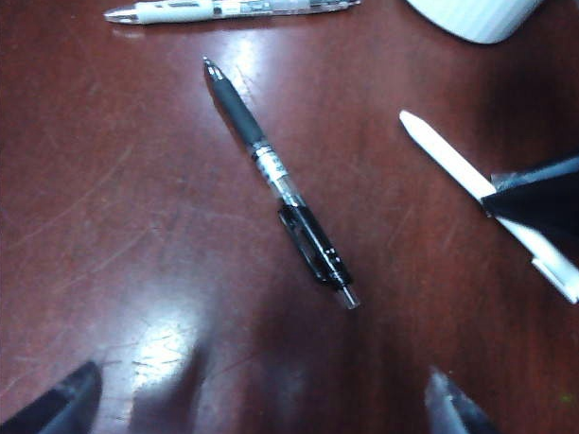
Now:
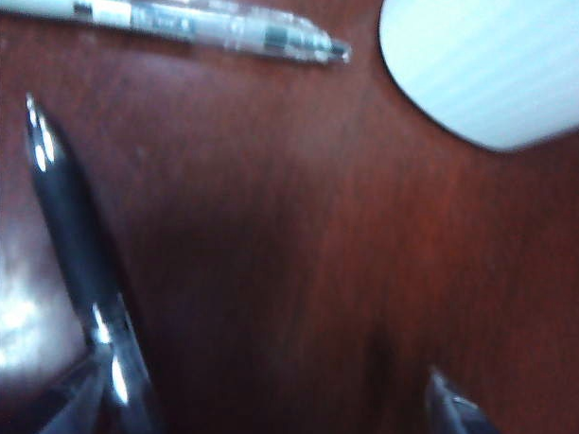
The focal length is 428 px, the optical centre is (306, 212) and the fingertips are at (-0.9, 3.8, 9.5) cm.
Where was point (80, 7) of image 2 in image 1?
[216, 9]
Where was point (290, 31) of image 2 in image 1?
out of view
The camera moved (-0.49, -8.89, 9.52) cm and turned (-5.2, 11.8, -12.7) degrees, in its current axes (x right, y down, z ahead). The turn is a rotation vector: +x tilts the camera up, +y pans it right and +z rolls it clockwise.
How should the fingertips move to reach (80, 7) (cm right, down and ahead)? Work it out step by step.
In image 1: (216, 9)
Lens distortion: small
Corrected for the turn = (216, 9) rotated by (5.2, -11.8, 12.7) degrees = (170, -82)
Disparity in x = 170 − 80 = 90 px
Pixels from centre = 170 − 306 = -136 px
Depth = (focal length × move right − pixels from centre × move ahead) / disparity = (428 × (-0.49) − (-136) × 9.52) / 90 = (-209.72 − (-1294.72)) / 90 = 1085 / 90 = 12.1 cm
Right of the camera = (x − centre x) × depth / focal length = (80 − 306) × 12.1 / 428 = -6.4 cm
Down from the camera = (y − centre y) × depth / focal length = (7 − 212) × 12.1 / 428 = -5.8 cm
Offset = (right, down, depth) − fingertips = (-6.4, -5.8, 12.1) − (-0.9, 3.8, 9.5) = (-5.5, -9.6, 2.6) cm
Between the fingers? no
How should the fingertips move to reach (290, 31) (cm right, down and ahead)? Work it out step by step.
In image 1: out of view, so can't triangulate
Estimated depth ≈ 14.4 cm
Right of the camera = (x − centre x) × depth / focal length = (290 − 306) × 14.4 / 428 = -0.5 cm
Down from the camera = (y − centre y) × depth / focal length = (31 − 212) × 14.4 / 428 = -6.1 cm
Offset = (right, down, depth) − fingertips = (-0.5, -6.1, 14.4) − (-0.9, 3.8, 9.5) = (0.4, -9.9, 4.9) cm
Between the fingers? no
